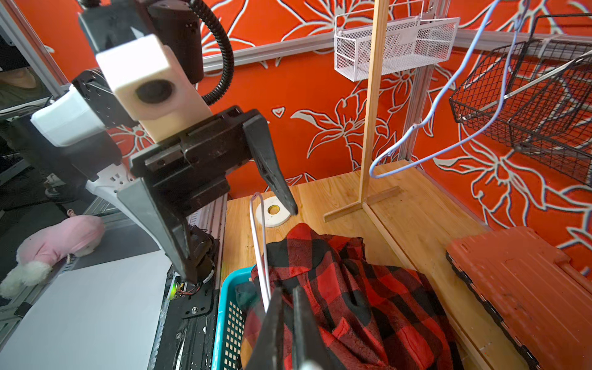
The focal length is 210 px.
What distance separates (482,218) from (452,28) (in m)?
0.47

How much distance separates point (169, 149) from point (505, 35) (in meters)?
0.67

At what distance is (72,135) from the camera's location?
331 mm

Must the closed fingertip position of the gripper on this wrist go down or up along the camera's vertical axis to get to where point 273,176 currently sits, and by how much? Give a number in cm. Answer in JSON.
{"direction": "up", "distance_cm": 5.4}

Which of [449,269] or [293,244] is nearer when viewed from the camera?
[293,244]

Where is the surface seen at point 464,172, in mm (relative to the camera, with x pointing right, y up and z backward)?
(522, 21, -616)

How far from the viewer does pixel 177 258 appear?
0.14 metres

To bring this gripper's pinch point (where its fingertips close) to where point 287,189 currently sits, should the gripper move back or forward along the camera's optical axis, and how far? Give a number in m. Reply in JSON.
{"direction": "forward", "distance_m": 0.070}

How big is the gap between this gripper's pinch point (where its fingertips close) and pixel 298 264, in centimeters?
22.8

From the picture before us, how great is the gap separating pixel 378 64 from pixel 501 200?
18.20 inches

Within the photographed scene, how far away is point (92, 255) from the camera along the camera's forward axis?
66.0 centimetres

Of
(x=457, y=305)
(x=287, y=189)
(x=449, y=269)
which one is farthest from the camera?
(x=449, y=269)

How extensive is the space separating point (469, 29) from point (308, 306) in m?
0.74

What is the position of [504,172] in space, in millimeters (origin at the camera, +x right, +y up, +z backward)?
(532, 19, -512)

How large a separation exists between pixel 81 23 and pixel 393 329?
0.38 metres

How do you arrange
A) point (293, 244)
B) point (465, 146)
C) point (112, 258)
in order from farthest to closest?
point (112, 258) > point (465, 146) > point (293, 244)

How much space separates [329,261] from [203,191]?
0.18 m

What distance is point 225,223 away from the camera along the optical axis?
0.69 m

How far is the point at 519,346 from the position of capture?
0.35 meters

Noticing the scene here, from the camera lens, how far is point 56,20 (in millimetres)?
478

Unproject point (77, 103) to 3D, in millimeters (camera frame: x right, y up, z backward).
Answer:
(-297, 100, -290)

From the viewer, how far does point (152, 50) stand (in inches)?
4.05

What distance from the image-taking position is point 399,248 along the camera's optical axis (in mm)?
525

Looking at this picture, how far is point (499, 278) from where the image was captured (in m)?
0.40

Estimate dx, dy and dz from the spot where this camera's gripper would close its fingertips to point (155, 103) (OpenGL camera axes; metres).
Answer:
(-0.076, 0.091, -0.021)

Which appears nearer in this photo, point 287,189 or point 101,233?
point 287,189

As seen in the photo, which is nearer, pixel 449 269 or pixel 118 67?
pixel 118 67
